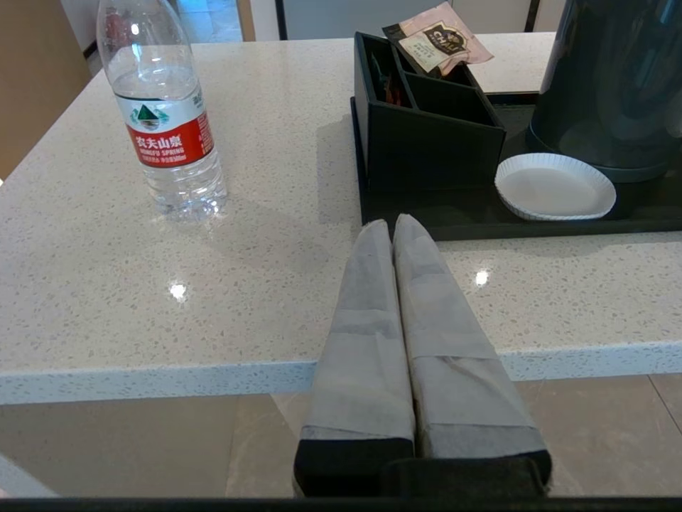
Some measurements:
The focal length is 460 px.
Of the spot at 280,72 and the spot at 215,323, the one farther from the camera is the spot at 280,72.
distance from the spot at 215,323 to the spot at 577,391 is roughly 119.5cm
Out of the spot at 577,391 and the spot at 612,177, the one further from the camera is the spot at 577,391.
